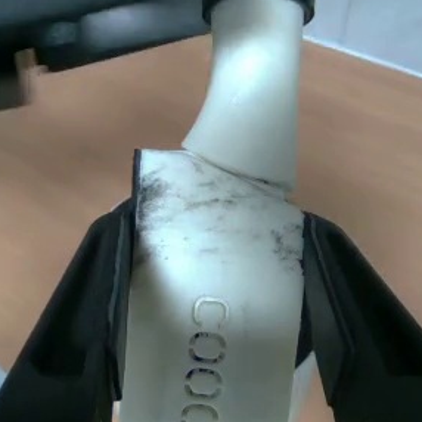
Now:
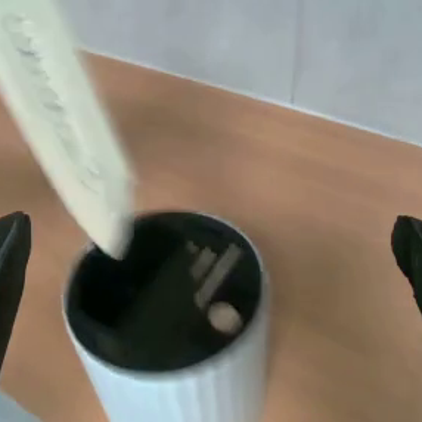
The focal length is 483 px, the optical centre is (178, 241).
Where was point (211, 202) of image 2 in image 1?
hidden
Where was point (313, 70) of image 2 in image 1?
[373, 4]
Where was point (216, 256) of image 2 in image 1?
hidden
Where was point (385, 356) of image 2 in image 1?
out of view
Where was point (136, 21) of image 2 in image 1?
out of view
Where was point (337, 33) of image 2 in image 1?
out of view
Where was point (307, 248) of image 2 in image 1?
[356, 219]
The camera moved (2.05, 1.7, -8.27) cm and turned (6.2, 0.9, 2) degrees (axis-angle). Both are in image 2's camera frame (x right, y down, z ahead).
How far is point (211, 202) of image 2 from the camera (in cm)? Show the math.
Same point in image 1: hidden, so can't triangulate
Depth ≈ 66.3 cm
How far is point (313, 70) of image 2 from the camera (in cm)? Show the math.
Same point in image 1: (373, 4)
Lens distortion: small
With the camera's turn undone = (373, 4) rotated by (-6.2, -0.9, -2) degrees = (349, 61)
Shift in x = 349 − 313 = 36 px
Pixels from centre = 349 − 178 = 171 px
Depth = (focal length × move right − pixels from centre × move ahead) / shift = (483 × 2.05 − 171 × (-8.27)) / 36 = (990.15 − (-1414.17)) / 36 = 2404.32 / 36 = 66.8 cm
